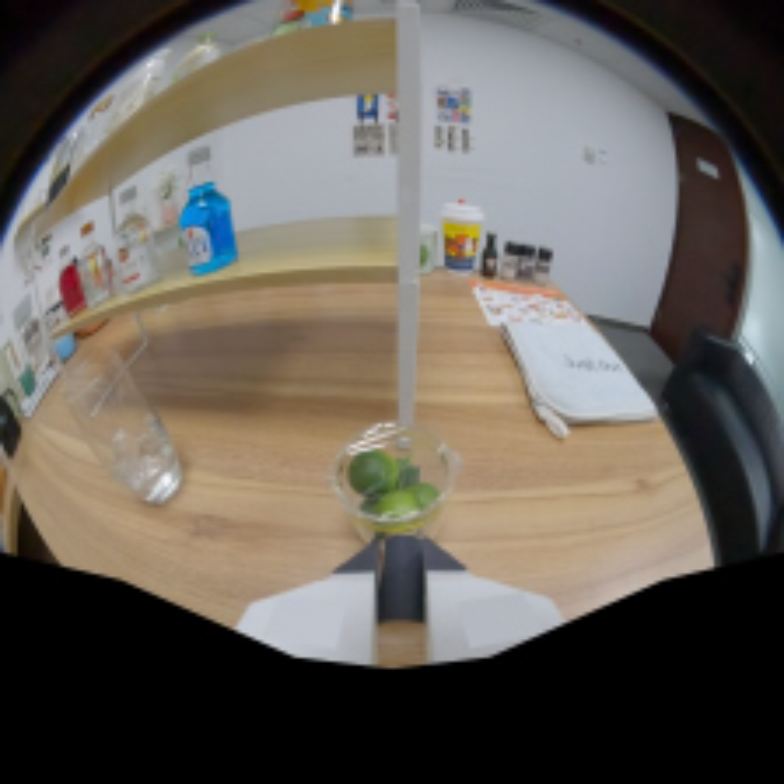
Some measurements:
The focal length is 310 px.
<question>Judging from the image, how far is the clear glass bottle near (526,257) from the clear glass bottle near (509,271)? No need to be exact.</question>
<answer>Roughly 5 centimeters.</answer>
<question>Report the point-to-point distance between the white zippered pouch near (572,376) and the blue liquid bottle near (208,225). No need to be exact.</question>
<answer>Roughly 38 centimeters.</answer>
